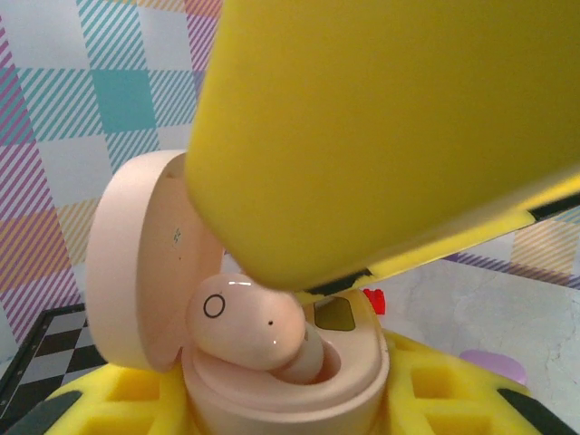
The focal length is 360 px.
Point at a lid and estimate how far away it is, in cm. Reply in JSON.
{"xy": [151, 249], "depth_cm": 5.2}
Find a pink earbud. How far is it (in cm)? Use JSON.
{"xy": [250, 325], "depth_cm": 5.3}
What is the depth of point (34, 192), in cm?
45.6
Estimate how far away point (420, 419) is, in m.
0.05
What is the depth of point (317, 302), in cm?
8.0
